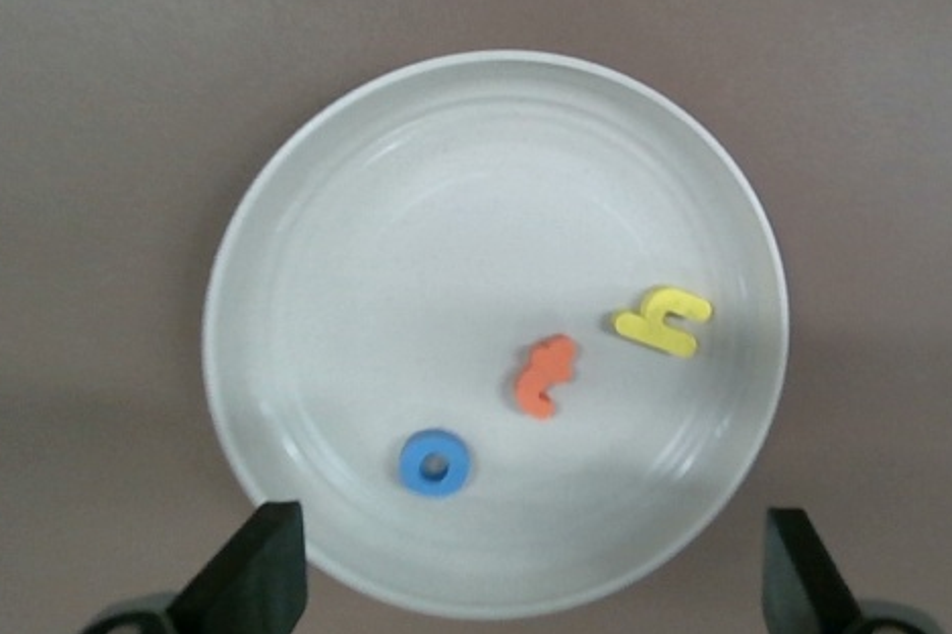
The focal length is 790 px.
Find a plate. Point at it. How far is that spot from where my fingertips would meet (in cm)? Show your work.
Where the fingertips would meet: at (541, 525), depth ≈ 16.4 cm
Plate: at (342, 175), depth ≈ 26.6 cm
Forward = object depth - fingertip depth = 26.6 - 16.4 = 10.2 cm
Right of the fingertips ≈ -7.4 cm
Down from the fingertips ≈ -8.1 cm
Total distance = sqrt(forward^2 + right^2 + down^2) = sqrt(10.2^2 + (-7.4)^2 + (-8.1)^2) = 15.0 cm
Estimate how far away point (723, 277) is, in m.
0.29
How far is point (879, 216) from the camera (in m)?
0.32
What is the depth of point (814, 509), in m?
0.33
